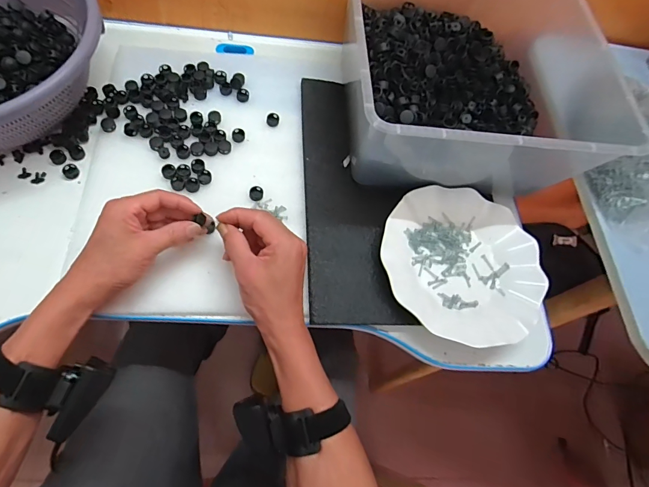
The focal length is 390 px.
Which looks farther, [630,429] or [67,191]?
[630,429]

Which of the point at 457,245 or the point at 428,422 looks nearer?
the point at 457,245

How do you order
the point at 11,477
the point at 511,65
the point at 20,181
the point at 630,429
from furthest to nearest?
the point at 630,429
the point at 511,65
the point at 20,181
the point at 11,477

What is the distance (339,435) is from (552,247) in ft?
4.263

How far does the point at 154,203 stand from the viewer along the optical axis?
37.2cm

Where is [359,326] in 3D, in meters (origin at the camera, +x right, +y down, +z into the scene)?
(0.036, 0.090, 0.440)

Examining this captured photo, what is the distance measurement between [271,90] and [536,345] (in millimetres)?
459

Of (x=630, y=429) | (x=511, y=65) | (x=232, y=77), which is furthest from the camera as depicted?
(x=630, y=429)

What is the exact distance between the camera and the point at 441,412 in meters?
1.253

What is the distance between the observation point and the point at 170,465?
1.574 feet

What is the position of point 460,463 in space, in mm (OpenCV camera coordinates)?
(372, 611, 1187)

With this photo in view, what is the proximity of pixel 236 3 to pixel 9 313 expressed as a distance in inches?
19.46

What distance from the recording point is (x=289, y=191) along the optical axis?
1.585ft

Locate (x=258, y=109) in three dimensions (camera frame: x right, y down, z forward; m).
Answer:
(-0.092, -0.185, 0.516)

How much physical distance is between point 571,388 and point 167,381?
1052 mm

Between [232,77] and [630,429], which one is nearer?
[232,77]

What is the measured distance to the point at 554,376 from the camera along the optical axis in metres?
1.102

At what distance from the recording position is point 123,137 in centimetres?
46.4

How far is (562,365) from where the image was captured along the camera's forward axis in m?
1.114

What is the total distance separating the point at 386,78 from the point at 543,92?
0.841ft

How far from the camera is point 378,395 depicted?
1.386m

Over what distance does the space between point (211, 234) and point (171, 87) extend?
0.224 metres

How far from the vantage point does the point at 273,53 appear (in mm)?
575
